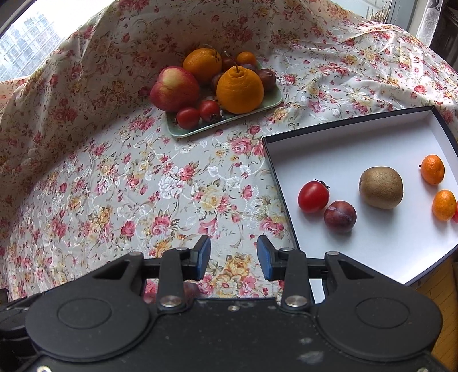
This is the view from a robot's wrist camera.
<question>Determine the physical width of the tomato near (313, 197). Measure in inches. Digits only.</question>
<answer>1.6</answer>
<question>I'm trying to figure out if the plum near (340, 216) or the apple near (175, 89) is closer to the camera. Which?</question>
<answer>plum</answer>
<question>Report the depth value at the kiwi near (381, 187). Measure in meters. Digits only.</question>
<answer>0.194</answer>
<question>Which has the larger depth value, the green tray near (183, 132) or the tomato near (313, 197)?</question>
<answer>green tray</answer>
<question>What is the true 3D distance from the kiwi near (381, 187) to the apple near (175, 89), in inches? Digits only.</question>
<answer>11.4</answer>
